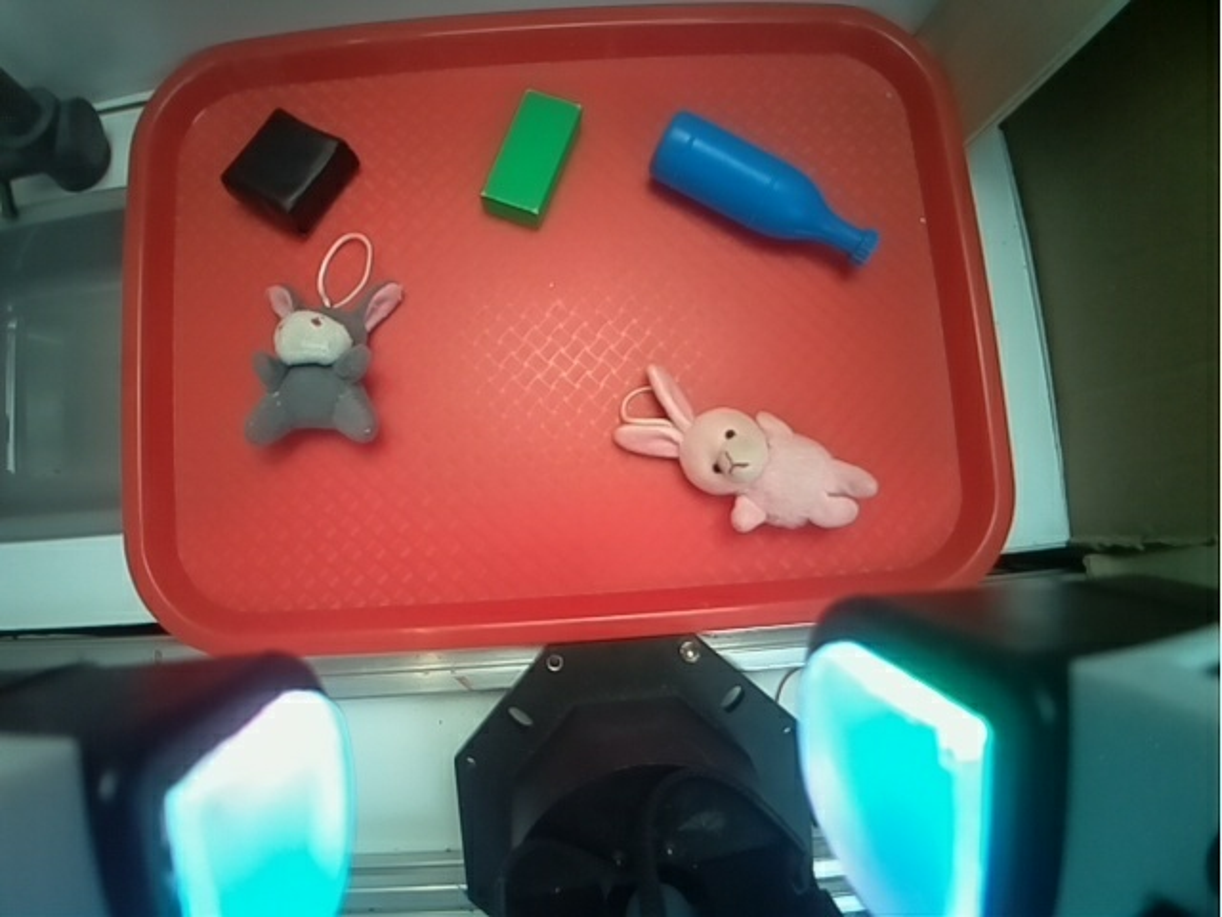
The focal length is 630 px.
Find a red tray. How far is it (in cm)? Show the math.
Pixel: (571, 593)
Endpoints: (125, 354), (986, 298)
Size in the image = √((986 − 125)² + (354 − 298)²) = 863 px
Actual size ≈ 42.0 cm
Distance from the camera = focal length × actual size ÷ size in the image = 630 × 42.0 ÷ 863 = 30.7 cm
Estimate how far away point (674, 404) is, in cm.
29.5
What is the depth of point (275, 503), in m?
0.30
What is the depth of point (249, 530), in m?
0.30
